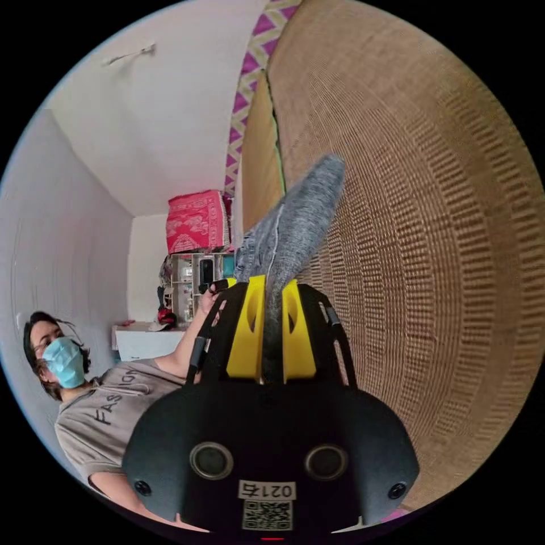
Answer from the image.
Along the camera's viewing axis, the spot at column 140, row 301 is 2.23 m out.
Of the spot at column 175, row 200 and the spot at column 184, row 268, nearest the camera position is the spot at column 175, row 200.
The distance from the camera to the spot at column 140, row 304 comes out to 2.23 m.
Going straight from the spot at column 184, row 268 to the spot at column 175, row 200 covers 1.08 m.
